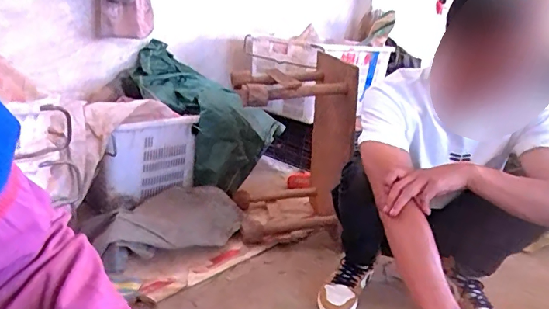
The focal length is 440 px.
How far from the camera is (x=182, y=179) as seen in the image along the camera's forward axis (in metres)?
1.486

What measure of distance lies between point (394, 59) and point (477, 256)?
1.117 meters

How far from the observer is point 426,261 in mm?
757

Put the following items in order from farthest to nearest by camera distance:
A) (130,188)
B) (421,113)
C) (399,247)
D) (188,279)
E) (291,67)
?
1. (291,67)
2. (130,188)
3. (188,279)
4. (421,113)
5. (399,247)

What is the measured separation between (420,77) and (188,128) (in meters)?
0.753

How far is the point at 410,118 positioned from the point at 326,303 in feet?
1.676

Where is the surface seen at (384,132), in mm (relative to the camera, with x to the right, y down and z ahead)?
(234, -47, 939)

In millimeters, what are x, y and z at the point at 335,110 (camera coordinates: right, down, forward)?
(183, -132, 1330)

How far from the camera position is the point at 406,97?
3.173 feet

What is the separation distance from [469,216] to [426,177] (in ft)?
1.104

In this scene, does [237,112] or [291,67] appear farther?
[291,67]

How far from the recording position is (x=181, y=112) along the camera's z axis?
1.478m

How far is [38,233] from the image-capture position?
328 millimetres

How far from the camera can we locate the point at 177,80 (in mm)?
1597

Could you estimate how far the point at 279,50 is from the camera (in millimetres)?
1754

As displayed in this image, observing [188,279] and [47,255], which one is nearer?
[47,255]

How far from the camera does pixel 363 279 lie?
3.869 ft

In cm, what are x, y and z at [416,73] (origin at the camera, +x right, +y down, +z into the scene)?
(32.2, -18.3, 100.3)

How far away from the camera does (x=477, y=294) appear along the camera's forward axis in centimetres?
114.5

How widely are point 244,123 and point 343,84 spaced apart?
0.418m

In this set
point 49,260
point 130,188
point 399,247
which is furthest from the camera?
point 130,188

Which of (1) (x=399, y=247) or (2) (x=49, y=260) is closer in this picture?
(2) (x=49, y=260)

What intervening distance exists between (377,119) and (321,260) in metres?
0.613
